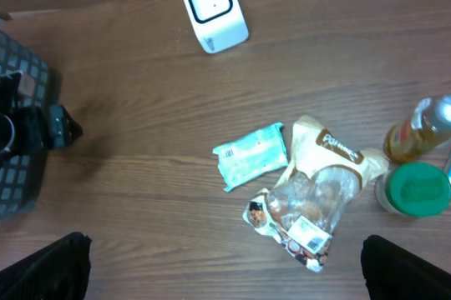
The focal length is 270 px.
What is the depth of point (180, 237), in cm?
47.5
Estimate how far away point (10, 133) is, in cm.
36.9
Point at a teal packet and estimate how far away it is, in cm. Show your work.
Position in the image: (252, 155)
Opposite edges: (220, 170), (284, 144)
Span in the image = √((284 - 220)² + (170 - 144)²) = 69 px
Real span ≈ 11.6 cm
Distance = focal length · real span / span in the image = 270 · 11.6 / 69 = 45.4 cm
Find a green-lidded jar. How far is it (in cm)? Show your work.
Position in the image: (413, 187)
Opposite edges: (414, 162), (414, 217)
Span in the image = 217 - 162 = 55 px
Real span ≈ 6.4 cm
Distance = focal length · real span / span in the image = 270 · 6.4 / 55 = 31.4 cm
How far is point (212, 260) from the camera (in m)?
0.451
